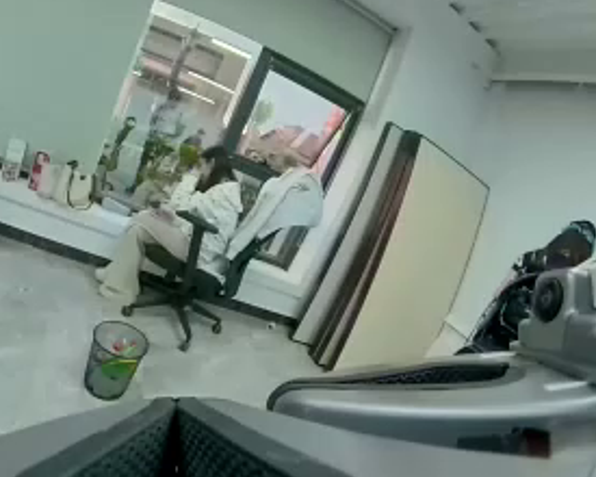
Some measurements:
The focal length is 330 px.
Of the pair pixel (480,241) and pixel (107,196), the one farther out is pixel (480,241).
In this image, pixel (337,246) is behind pixel (120,226) by roughly 0.64 m.
Seen from the camera, pixel (282,55) lies at a depth of 2.35 m.
The real-world distance between pixel (311,157) and pixel (31,404) is approximately 2.61 m.
Of pixel (311,157) and pixel (31,404), the shallower in depth is pixel (31,404).
In the real scene, pixel (337,246) and pixel (480,241) are separated by 1.27 m, point to point.
Taking depth into account, pixel (282,55) and pixel (107,196) are 1.73 m apart.
